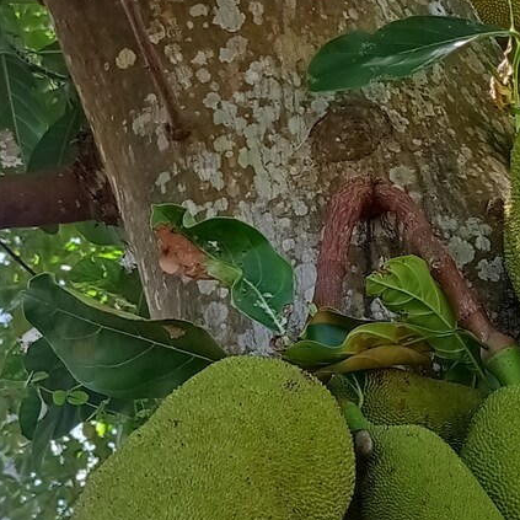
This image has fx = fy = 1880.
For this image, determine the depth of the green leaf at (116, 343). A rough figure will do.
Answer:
About 1.6 metres
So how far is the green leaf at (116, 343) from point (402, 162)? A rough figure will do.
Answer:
About 0.3 metres
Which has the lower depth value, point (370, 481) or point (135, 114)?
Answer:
Point (370, 481)
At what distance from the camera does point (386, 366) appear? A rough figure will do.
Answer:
About 1.6 metres
